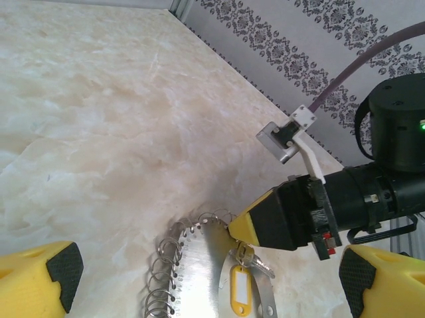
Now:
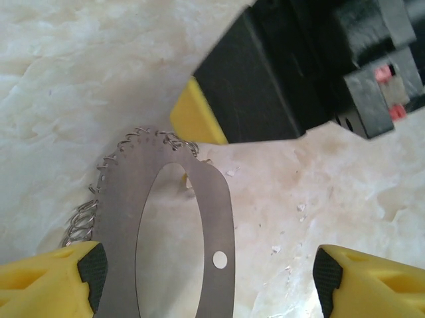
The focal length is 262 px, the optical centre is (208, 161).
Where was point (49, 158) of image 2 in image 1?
hidden
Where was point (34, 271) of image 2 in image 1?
on the gripper
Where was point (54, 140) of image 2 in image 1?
[47, 234]
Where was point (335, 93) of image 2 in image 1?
moved
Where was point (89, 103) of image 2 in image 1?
[90, 196]
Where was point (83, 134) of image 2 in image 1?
[80, 230]
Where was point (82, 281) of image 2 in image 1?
on the gripper
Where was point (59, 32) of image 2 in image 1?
[65, 115]
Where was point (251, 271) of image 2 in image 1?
out of view
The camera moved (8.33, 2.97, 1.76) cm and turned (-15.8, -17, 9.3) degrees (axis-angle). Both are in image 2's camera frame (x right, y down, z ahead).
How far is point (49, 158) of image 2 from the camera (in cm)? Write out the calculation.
In image 1: hidden, so can't triangulate
Estimated depth ≈ 22.7 cm
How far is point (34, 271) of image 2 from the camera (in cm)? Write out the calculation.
In image 1: it moves with the camera, so can't triangulate
Estimated depth ≈ 7.2 cm
